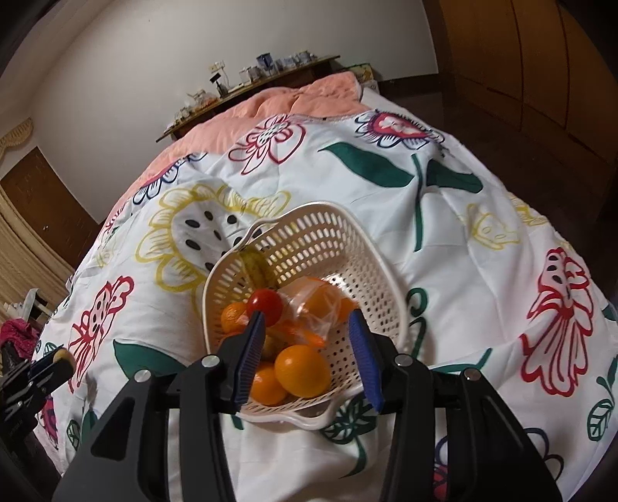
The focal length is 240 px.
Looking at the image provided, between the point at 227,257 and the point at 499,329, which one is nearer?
the point at 499,329

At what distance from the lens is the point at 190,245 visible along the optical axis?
0.254m

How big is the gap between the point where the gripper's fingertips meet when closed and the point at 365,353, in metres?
0.048

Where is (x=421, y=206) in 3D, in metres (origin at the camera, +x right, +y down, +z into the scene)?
(0.123, -0.052, 0.231)

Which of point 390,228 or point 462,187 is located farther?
point 462,187

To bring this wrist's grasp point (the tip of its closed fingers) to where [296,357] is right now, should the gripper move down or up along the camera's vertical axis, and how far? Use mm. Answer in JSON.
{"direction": "down", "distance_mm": 37}

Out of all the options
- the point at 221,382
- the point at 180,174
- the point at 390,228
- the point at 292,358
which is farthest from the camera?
the point at 180,174

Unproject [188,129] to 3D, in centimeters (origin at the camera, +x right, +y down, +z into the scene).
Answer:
(-123.2, -130.1, 200.5)

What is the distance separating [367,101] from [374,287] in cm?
89.4

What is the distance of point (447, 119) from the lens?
1598 millimetres

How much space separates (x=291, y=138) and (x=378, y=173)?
18.1 cm

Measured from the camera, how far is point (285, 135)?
1.271 feet

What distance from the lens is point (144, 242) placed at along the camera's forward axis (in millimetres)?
238

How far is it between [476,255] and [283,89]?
118.4cm

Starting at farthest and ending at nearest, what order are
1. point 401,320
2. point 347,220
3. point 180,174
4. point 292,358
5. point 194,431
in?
point 180,174, point 347,220, point 292,358, point 401,320, point 194,431

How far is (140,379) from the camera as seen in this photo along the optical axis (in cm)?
6.0

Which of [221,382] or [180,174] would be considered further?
[180,174]

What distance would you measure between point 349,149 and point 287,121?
20.0 centimetres

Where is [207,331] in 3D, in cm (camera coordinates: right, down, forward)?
(-9.2, 7.1, 19.8)

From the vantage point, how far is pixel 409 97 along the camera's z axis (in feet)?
7.173

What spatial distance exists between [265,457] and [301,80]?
8.040 feet

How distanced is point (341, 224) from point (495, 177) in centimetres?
43.7

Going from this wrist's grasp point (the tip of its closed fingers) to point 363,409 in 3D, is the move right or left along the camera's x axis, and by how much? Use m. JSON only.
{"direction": "right", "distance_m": 0.038}

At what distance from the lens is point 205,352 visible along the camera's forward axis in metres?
0.184

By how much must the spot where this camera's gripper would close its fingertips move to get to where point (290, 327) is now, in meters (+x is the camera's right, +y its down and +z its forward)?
(-0.014, 0.020, 0.048)

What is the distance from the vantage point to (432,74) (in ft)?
6.861

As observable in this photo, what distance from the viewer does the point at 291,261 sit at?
24.9 centimetres
